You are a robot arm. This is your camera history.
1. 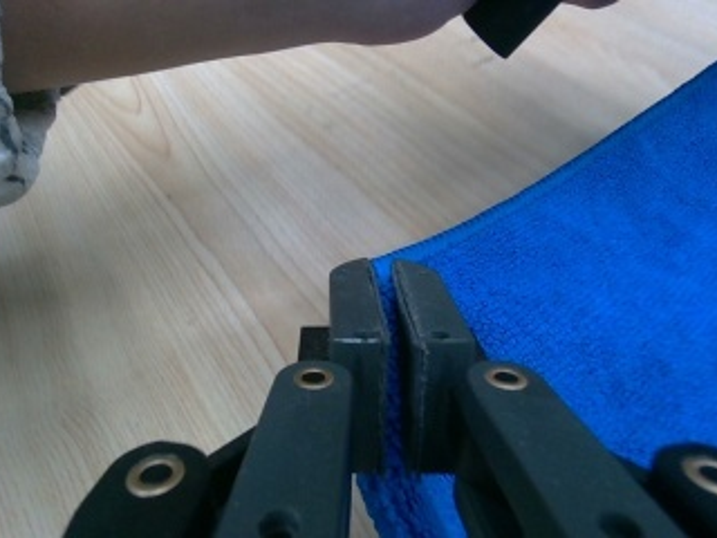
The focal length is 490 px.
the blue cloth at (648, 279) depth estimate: 6.9 inches
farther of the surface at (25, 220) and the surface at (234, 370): the surface at (25, 220)
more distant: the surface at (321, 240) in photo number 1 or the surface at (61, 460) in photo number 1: the surface at (321, 240) in photo number 1
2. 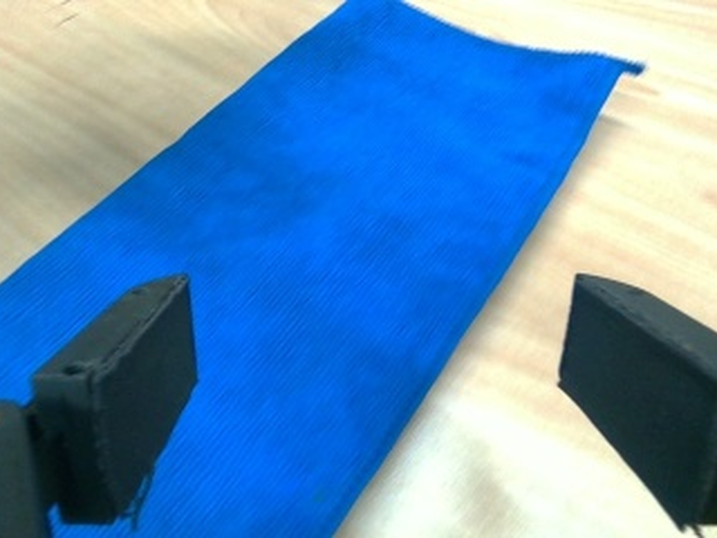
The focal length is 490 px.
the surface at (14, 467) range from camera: 2.0 inches
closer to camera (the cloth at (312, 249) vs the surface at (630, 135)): the cloth at (312, 249)
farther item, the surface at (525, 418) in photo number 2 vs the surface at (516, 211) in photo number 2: the surface at (516, 211) in photo number 2
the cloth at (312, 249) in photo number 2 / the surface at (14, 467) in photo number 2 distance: 5.4 inches
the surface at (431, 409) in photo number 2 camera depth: 6.1 inches
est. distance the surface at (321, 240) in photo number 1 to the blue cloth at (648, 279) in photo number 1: 4.7 inches
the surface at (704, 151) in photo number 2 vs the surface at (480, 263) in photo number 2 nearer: the surface at (480, 263) in photo number 2
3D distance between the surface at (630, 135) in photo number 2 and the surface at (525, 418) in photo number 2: 5.6 inches
